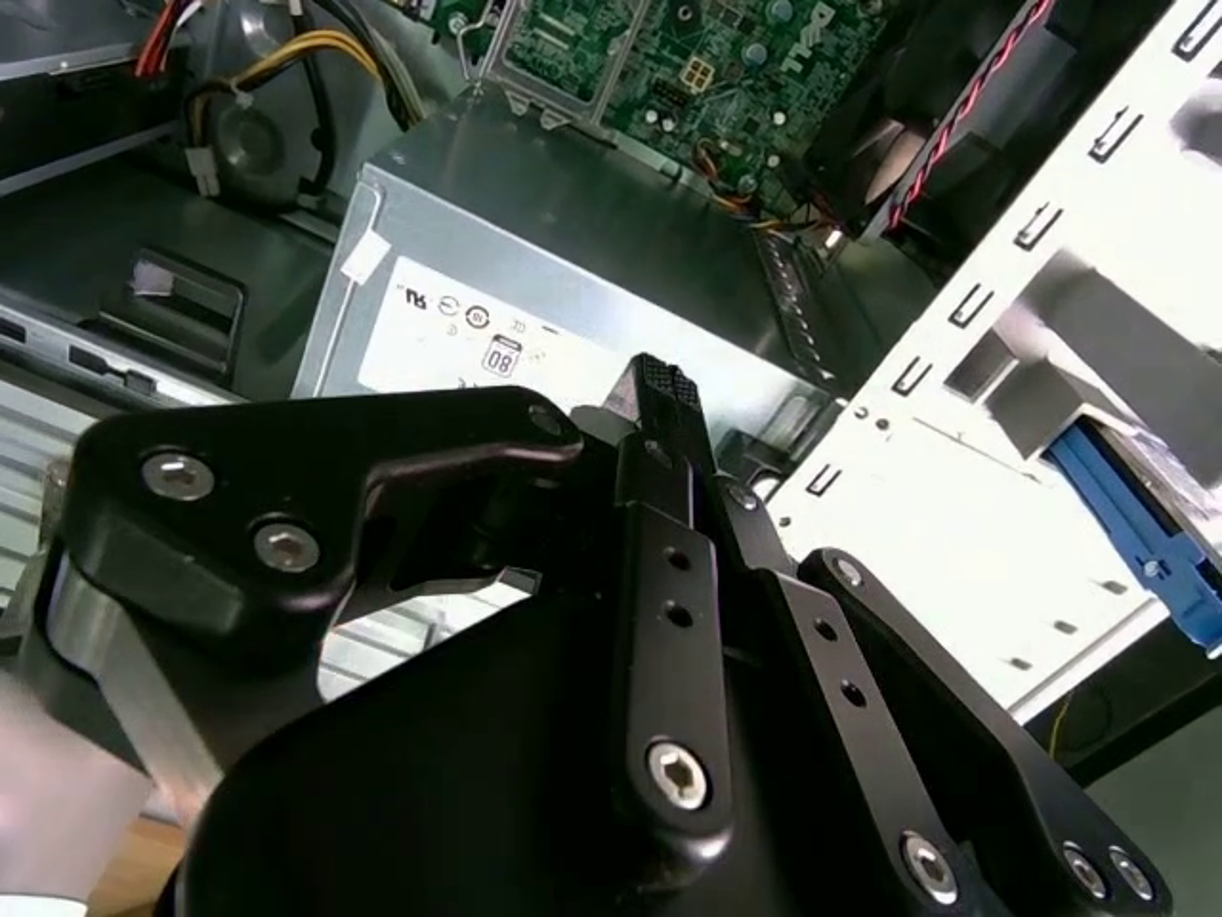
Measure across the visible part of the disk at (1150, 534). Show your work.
Actual size ≈ 2.4 cm
Endpoints: (1124, 557), (1174, 515)
Size in the image = √((1174 − 1124)² + (557 − 515)²) = 65 px
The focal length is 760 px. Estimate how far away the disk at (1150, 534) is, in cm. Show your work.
Depth = focal length × actual size / size in the image = 760 × 2.4 / 65 = 28.1 cm
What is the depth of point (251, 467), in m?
0.08
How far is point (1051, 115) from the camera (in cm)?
16.6
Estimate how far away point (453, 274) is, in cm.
20.1
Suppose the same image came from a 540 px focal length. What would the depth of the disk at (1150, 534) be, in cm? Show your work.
Depth = focal length × actual size / size in the image = 540 × 2.4 / 65 = 19.9 cm
